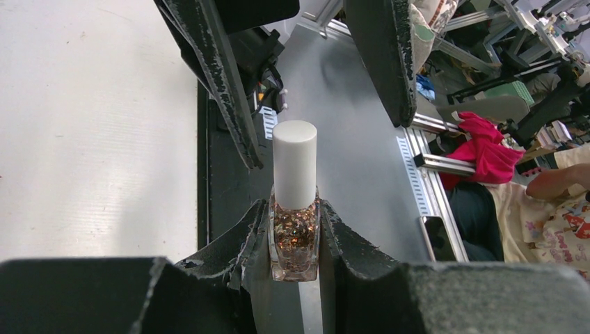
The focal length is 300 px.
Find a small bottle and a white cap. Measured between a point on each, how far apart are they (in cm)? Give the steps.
Small bottle: at (293, 207), depth ≈ 11.6 cm
White cap: at (293, 132), depth ≈ 10.4 cm
Gap across the image ≈ 2.7 cm
Depth gap = 11.6 - 10.4 = 1.2 cm
Straight-line distance = √(gap across the image² + depth gap²) = √(2.7² + 1.2²) = 3.0 cm
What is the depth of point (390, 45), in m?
0.098
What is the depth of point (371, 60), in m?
0.115
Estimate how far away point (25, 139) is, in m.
0.352
